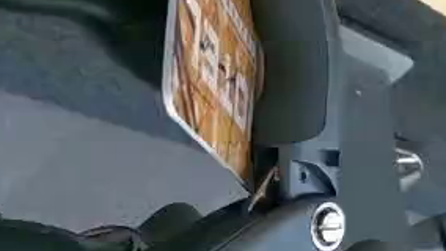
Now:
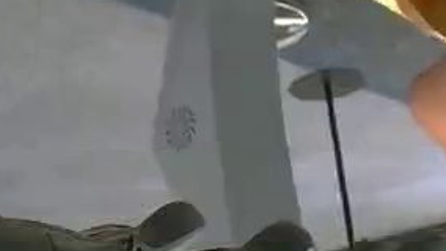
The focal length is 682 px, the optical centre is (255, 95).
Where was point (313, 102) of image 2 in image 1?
[432, 249]
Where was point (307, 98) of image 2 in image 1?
[426, 245]
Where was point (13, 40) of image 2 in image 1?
[118, 204]
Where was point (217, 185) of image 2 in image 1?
out of view
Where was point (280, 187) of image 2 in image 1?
out of view
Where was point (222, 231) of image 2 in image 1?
out of view
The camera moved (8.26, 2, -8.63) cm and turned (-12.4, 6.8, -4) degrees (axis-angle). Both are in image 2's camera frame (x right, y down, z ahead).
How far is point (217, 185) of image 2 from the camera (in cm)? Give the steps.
Match in image 1: out of view, so can't triangulate
Depth by eye ~ 123.1 cm
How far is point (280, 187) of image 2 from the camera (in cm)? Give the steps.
Match in image 1: out of view, so can't triangulate
Depth by eye ~ 132.6 cm
